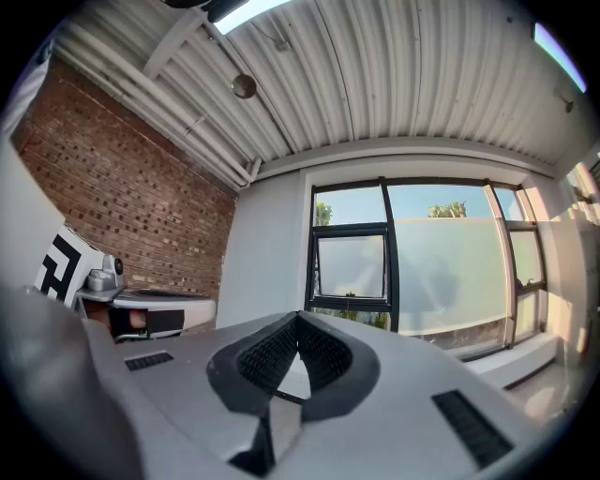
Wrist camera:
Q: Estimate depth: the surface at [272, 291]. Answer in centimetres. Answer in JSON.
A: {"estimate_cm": 146.1}
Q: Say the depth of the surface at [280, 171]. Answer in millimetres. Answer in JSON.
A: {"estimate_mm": 1884}
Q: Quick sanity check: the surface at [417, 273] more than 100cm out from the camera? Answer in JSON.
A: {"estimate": true}
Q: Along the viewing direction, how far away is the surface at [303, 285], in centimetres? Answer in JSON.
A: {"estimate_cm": 148.4}
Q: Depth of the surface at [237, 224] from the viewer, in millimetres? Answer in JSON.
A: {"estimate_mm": 2006}
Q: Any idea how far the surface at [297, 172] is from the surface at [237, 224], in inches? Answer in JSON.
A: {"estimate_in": 45.3}
